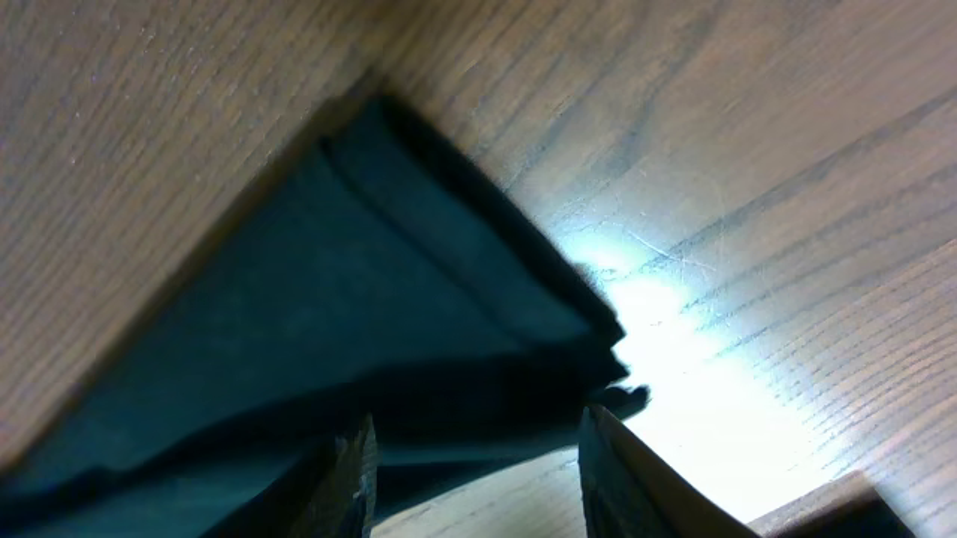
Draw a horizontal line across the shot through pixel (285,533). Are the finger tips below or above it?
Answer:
above
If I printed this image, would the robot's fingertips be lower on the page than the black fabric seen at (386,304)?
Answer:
yes
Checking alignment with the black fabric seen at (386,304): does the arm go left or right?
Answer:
left
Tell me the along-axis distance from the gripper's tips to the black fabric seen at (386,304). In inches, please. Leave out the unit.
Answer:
3.3
